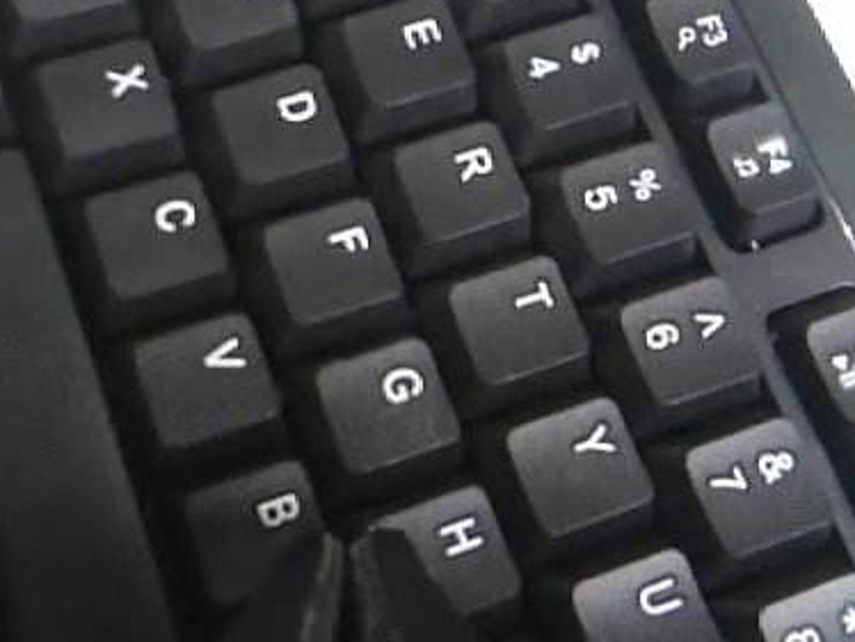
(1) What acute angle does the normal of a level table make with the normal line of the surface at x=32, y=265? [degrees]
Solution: 5 degrees.
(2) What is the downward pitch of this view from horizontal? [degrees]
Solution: 68 degrees.
